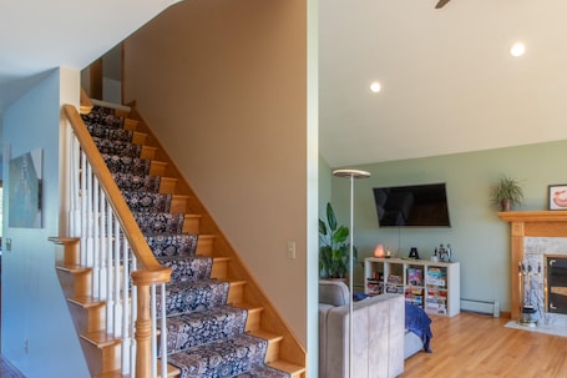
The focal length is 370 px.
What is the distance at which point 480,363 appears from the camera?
3439mm

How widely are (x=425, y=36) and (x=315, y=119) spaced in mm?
2254

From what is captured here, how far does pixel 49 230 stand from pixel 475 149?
5.34m

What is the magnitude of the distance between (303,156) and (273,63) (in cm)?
86

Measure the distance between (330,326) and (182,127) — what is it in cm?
266

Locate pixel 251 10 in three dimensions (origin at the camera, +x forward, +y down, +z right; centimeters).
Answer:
(337, -152, -26)

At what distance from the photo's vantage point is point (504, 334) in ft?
14.1

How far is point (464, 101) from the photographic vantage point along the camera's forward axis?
4827 mm

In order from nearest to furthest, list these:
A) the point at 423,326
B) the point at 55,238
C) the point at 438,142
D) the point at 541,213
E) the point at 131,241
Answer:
the point at 131,241, the point at 55,238, the point at 423,326, the point at 541,213, the point at 438,142

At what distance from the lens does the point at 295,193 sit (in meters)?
2.82

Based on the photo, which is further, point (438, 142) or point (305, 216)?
point (438, 142)

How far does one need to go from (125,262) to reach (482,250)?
505 centimetres

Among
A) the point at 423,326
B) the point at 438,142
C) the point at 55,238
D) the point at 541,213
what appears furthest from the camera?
the point at 438,142

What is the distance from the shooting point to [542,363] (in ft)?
11.1

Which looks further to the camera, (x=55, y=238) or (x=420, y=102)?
(x=420, y=102)

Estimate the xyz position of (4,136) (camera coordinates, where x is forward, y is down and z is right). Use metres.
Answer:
(3.87, -0.48, -2.62)

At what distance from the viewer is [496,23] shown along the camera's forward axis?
12.5 ft

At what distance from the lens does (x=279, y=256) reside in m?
2.95

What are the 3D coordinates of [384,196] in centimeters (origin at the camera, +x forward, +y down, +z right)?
(637, 13, 177)

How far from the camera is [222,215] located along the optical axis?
361 cm

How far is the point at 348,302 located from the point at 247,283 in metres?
0.88

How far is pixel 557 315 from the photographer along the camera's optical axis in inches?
181

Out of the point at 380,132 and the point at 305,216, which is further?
the point at 380,132
